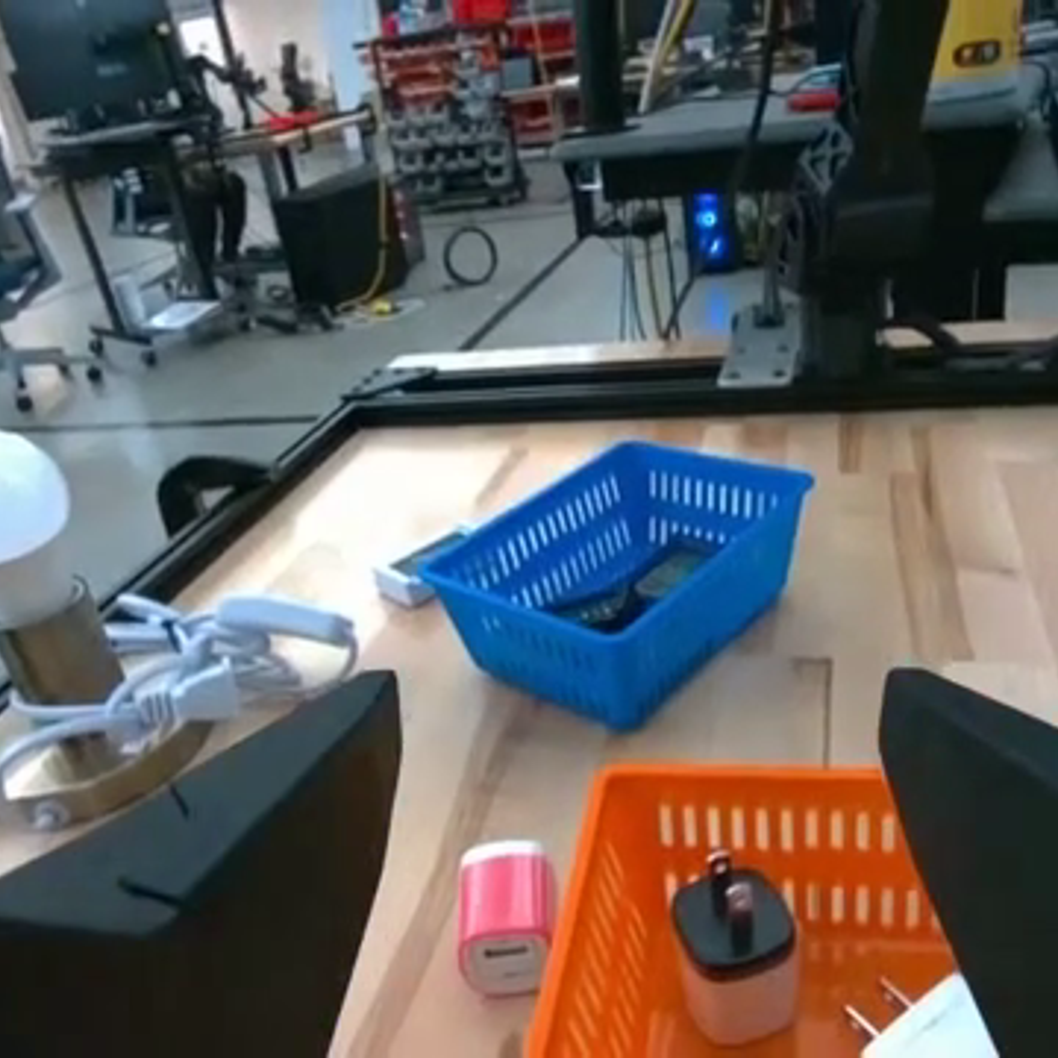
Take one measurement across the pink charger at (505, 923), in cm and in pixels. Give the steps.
Physical size ≈ 4.3 cm
Endpoints: (505, 841), (505, 994)
Size in pixels = 994 - 841 = 153 px
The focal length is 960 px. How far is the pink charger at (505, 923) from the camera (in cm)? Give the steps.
Depth = focal length * physical size / size in pixels = 960 * 4.3 / 153 = 27.0 cm
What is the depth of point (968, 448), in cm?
56.6
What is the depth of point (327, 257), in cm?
446.5
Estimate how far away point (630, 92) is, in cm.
108.9
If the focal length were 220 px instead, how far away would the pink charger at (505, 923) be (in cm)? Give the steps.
Depth = focal length * physical size / size in pixels = 220 * 4.3 / 153 = 6.2 cm
